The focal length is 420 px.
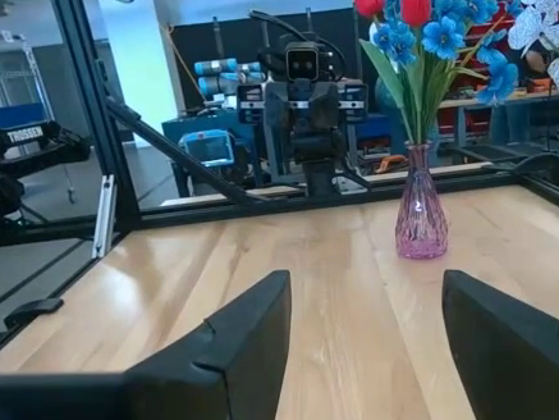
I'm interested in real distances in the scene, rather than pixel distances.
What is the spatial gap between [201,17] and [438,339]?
527.9cm

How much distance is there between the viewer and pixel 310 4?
4.668 meters

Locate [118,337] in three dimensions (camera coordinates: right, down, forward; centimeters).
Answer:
(-16.7, 13.4, 45.5)

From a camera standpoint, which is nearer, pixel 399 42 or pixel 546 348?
pixel 546 348

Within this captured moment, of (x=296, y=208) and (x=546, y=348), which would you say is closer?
(x=546, y=348)

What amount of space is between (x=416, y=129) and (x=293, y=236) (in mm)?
263

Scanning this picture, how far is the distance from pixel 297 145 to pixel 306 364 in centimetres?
43.2

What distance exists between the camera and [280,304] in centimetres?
8.7

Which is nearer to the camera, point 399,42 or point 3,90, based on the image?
point 399,42

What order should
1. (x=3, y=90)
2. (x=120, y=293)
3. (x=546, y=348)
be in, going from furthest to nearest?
(x=3, y=90)
(x=120, y=293)
(x=546, y=348)

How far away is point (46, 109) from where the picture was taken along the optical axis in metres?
4.537

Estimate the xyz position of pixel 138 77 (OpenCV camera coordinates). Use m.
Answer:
(-1.693, -1.618, 5.280)

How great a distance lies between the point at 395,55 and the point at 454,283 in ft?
0.972

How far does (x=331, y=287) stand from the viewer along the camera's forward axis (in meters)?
0.476

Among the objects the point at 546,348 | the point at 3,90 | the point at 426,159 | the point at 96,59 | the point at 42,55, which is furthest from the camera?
the point at 42,55

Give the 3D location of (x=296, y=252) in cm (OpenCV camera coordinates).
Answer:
(2.6, 6.1, 58.7)

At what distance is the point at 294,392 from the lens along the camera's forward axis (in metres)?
0.328

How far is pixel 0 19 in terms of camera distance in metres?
4.325

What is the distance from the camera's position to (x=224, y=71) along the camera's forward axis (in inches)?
111.82

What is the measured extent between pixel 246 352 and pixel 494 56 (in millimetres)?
345

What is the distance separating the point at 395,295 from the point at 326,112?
0.852ft

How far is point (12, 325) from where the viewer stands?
20.48 inches

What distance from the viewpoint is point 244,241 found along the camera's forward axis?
66.2 cm
